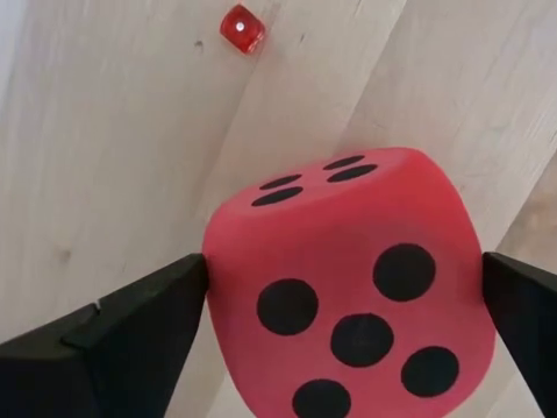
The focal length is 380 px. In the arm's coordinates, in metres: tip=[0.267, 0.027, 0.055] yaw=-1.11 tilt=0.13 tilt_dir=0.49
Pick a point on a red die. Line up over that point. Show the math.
Red die: at (343, 284)
Going straight down, the gripper lands at: (349, 270)
Gap right in the picture ≈ -0.002 m
Gap up in the picture ≈ 0.000 m
Picture right, in the arm's axes = (cos(yaw), sin(yaw)) = (cos(-1.11), sin(-1.11)) = (0.445, -0.896)
Picture up, in the arm's axes = (-sin(yaw), cos(yaw)) = (0.896, 0.445)
Move = gap right × picture right + gap up × picture up = -0.002 × (0.445, -0.896) + 0.000 × (0.896, 0.445) = (-0.001, 0.002) m
New position = tip + move = (0.267, 0.027) + (-0.001, 0.002) = (0.266, 0.029) m
Length of the move = √((-0.001)² + 0.002²) = 0.002 m
Lined up to begin with (within 0.02 m)? 0.002 < 0.02, so yes
